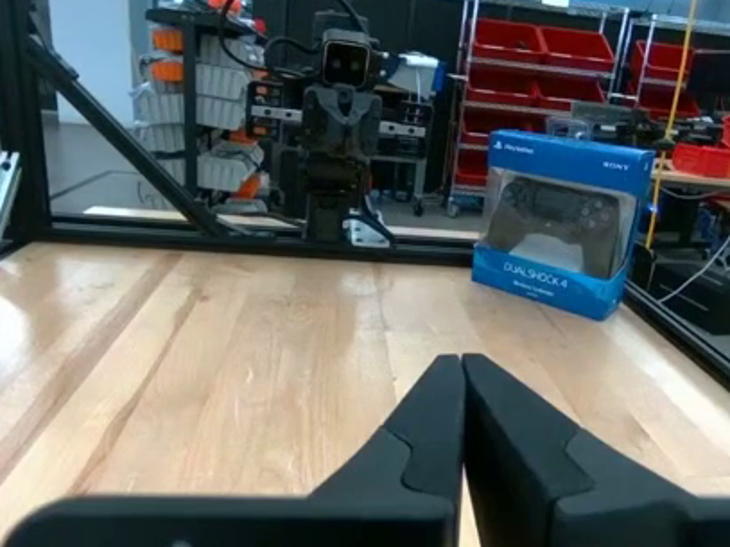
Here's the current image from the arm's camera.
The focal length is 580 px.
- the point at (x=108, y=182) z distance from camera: 357 centimetres
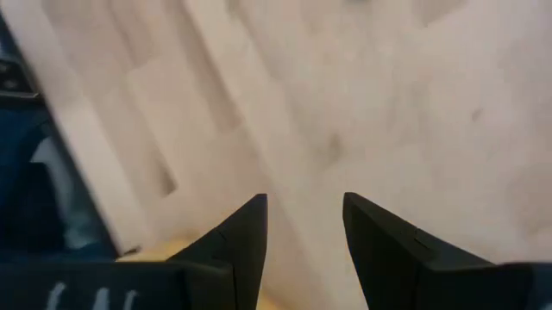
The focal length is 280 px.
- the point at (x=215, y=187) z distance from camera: 29 centimetres
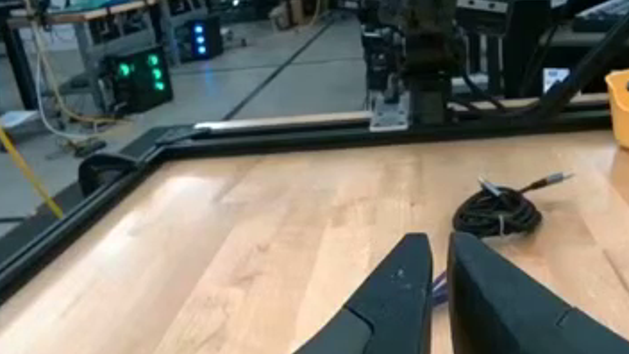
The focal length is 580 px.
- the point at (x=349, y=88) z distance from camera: 477 centimetres
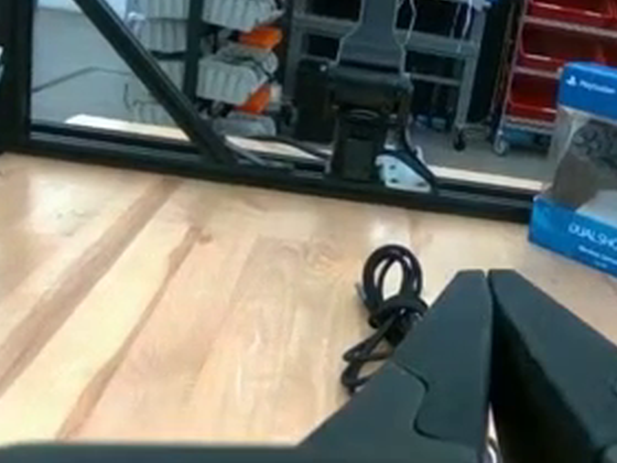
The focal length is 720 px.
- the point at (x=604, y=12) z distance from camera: 354 centimetres
